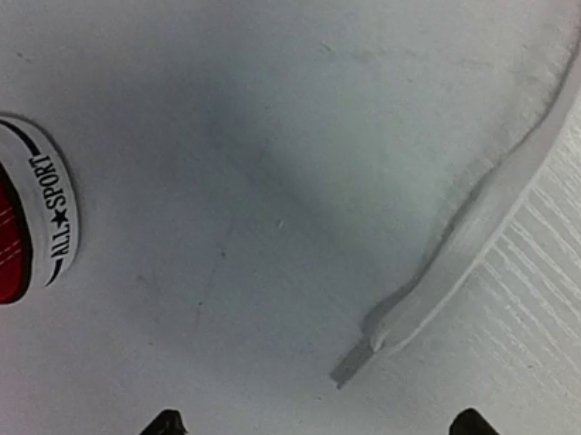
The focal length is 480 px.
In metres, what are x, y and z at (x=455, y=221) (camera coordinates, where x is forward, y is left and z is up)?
(0.117, -0.042, -0.001)

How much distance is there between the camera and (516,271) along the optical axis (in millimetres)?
115

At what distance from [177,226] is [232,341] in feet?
0.134

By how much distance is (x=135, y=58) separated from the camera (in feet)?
0.439

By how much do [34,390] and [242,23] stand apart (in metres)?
0.203

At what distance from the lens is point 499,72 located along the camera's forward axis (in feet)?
0.335

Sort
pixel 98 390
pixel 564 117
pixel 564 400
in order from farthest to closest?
1. pixel 98 390
2. pixel 564 400
3. pixel 564 117

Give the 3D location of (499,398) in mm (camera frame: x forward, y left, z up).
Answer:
(128, -61, -55)

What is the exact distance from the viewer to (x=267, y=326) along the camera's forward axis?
0.146 metres

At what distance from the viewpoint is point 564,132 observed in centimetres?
10.1

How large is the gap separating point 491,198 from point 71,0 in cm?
14.1

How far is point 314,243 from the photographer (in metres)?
0.132

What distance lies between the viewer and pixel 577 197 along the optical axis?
0.341 ft

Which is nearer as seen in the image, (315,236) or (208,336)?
(315,236)

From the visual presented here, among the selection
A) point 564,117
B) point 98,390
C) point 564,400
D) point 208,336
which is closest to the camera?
point 564,117

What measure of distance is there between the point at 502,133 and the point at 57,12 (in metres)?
0.143

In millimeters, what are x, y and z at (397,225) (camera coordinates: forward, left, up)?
(122, -28, -2)

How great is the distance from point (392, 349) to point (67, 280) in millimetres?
122

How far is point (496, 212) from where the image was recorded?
0.112m

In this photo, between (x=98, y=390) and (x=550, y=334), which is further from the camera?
(x=98, y=390)

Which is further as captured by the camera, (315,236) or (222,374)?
(222,374)

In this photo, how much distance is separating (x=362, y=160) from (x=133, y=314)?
100 mm

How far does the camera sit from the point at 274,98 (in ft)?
0.403
